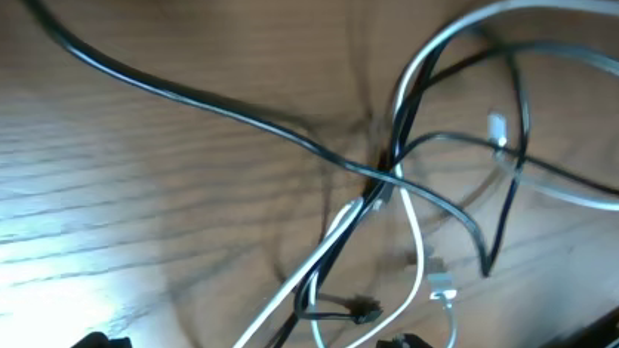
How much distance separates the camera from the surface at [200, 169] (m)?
About 0.19m from the camera.

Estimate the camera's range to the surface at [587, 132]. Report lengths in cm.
38cm from the camera.

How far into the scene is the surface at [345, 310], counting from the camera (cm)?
Estimated at 27cm.

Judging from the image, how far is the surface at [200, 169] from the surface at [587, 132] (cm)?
Approximately 31cm.

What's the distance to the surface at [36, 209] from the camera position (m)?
It's about 0.15m away.

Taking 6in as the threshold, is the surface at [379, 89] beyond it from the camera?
yep

